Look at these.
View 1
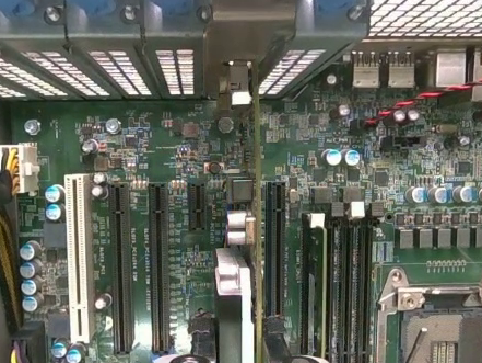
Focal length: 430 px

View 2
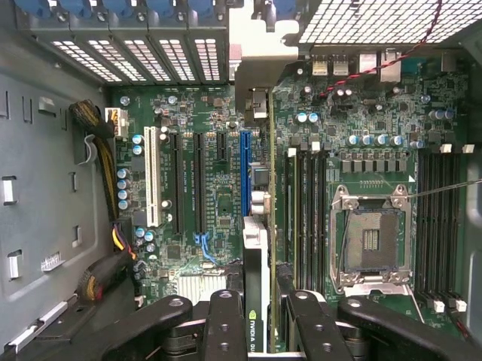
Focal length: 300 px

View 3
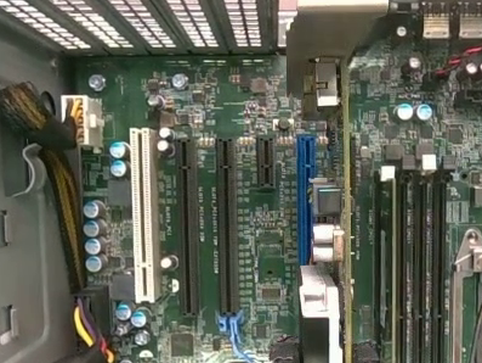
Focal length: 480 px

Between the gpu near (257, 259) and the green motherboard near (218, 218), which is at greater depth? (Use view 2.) The green motherboard.
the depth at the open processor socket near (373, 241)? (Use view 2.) 27.4 centimetres.
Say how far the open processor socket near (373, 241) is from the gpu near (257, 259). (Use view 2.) 18.3 centimetres.
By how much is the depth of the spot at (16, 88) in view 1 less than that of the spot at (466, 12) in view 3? 4.3 centimetres.
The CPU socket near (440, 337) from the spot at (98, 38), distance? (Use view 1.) 23.1 centimetres.
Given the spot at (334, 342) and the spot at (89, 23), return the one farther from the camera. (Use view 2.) The spot at (89, 23).
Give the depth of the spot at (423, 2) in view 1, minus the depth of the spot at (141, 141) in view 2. -10.0 centimetres.
